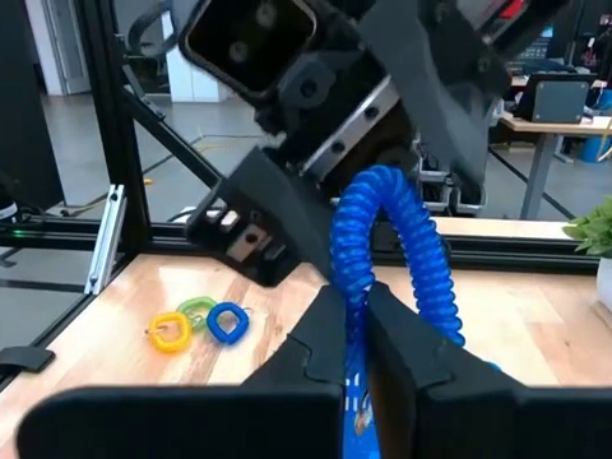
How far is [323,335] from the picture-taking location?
0.07m

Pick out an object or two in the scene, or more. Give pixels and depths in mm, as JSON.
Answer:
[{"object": "blue keychain", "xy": [421, 255], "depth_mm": 101}]

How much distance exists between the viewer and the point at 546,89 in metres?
1.93

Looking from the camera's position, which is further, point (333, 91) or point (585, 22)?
point (585, 22)

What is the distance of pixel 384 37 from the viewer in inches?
5.21

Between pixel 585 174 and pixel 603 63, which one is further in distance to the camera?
pixel 603 63

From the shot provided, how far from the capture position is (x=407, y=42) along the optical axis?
0.13m

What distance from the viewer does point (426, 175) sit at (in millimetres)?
2112

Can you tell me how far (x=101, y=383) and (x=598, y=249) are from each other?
0.53 meters

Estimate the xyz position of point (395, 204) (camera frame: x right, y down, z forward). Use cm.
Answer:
(2.2, -0.6, 10.2)

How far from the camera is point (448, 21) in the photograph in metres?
0.14

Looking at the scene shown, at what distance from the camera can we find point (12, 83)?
7.626 feet

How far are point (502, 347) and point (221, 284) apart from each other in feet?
1.10

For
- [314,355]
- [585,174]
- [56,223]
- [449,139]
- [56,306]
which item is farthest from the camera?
[585,174]

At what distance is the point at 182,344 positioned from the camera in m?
0.42

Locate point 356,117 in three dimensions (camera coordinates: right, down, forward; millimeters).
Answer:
(20, -44, 162)

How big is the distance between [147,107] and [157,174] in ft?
10.45

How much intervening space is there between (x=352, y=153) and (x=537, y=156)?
8.349ft
